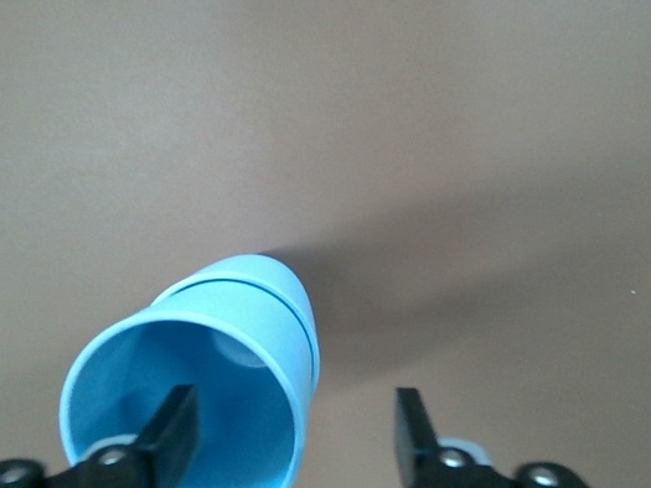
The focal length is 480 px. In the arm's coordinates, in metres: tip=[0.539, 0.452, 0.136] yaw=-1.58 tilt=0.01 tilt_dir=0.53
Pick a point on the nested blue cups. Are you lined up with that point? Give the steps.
Nested blue cups: at (211, 383)
Going straight down, the gripper lands at: (300, 410)
Offset right in the image ≈ -0.051 m
Offset up in the image ≈ -0.023 m (measured parallel to the ground, though from here the point appears above the landing spot)
Image right, in the arm's axes = (cos(yaw), sin(yaw)) = (cos(-1.58), sin(-1.58)) = (-0.009, -1.000)
Image up, in the arm's axes = (-sin(yaw), cos(yaw)) = (1.000, -0.009)
Move = offset right × image right + offset up × image up = -0.051 × (-0.009, -1.000) + (-0.023) × (1.000, -0.009) = (-0.023, 0.051) m
Goal = tip + move = (0.539, 0.452) + (-0.023, 0.051) = (0.516, 0.503) m
Distance to move = √((-0.023)² + 0.051²) = 0.056 m
Lined up (within 0.02 m)? 0.056 ≥ 0.02, so no
